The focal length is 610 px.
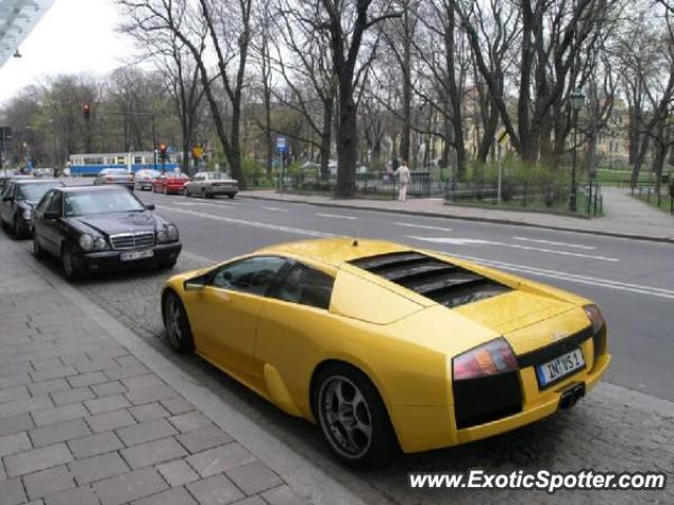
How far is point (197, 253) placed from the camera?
41.5ft

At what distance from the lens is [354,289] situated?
3867mm

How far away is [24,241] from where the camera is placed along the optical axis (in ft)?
50.2

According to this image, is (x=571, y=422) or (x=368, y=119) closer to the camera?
(x=571, y=422)

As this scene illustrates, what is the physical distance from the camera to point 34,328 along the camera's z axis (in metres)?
6.88

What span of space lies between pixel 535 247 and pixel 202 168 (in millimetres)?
49676

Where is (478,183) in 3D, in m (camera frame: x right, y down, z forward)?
(5.96, -2.90, 25.61)

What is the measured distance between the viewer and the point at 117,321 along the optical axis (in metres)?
7.18

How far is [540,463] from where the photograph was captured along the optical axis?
12.0 feet

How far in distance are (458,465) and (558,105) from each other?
37629 mm

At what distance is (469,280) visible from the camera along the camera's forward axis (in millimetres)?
4320

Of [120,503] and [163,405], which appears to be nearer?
[120,503]

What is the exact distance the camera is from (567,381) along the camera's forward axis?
358cm

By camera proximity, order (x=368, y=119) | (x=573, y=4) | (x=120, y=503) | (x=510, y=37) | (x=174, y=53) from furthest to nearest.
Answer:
1. (x=368, y=119)
2. (x=174, y=53)
3. (x=510, y=37)
4. (x=573, y=4)
5. (x=120, y=503)

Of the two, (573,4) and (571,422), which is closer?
(571,422)

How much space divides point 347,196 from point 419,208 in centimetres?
714

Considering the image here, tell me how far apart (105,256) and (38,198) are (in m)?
8.07

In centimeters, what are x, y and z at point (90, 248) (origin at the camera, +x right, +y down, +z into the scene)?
(-383, -6, 943)

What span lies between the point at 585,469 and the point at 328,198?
28.6 metres

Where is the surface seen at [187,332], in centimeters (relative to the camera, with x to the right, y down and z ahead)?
(-140, 76, 571)

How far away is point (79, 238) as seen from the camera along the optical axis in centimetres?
952

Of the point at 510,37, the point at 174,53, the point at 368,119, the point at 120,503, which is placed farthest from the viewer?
the point at 368,119

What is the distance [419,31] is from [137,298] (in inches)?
1423
